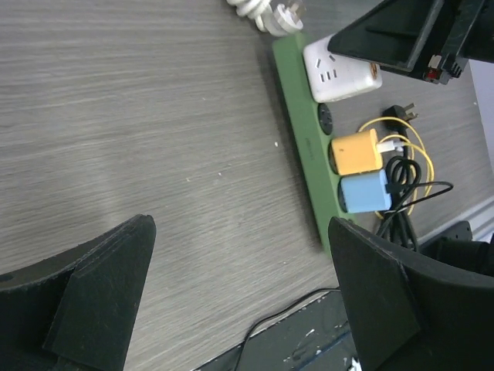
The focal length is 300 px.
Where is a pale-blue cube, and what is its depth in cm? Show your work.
Pixel: (364, 191)
Edge pixels: (341, 198), (386, 189)
Apparent size = √((386 - 341)² + (198 - 189)²) = 46 px
Physical size ≈ 4.7 cm
Distance from the camera = focal length × physical size / apparent size = 300 × 4.7 / 46 = 30.7 cm
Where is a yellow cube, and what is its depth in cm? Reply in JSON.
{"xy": [355, 152], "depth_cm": 32.0}
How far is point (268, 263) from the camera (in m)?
0.331
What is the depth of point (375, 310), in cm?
9.8
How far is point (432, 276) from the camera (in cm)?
7.5
